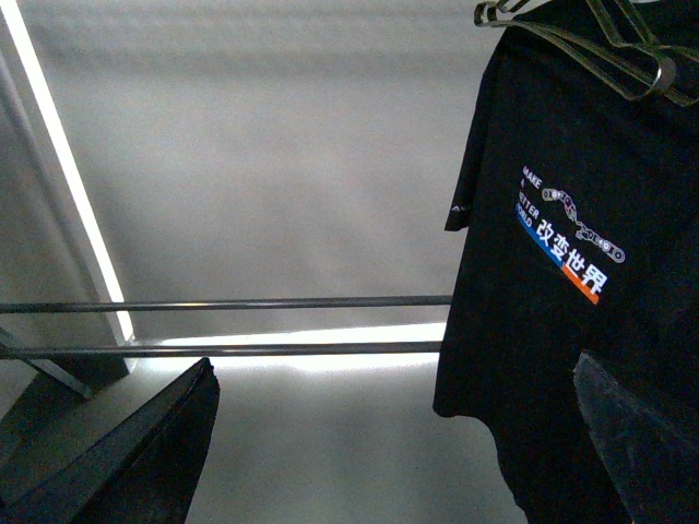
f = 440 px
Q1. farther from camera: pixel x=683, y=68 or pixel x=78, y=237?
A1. Pixel x=78, y=237 is deeper.

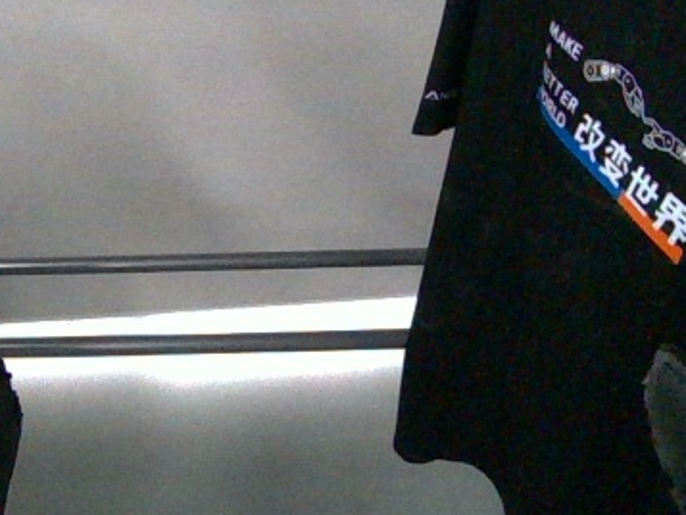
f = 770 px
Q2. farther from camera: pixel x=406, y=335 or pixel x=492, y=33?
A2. Pixel x=406, y=335 is deeper.

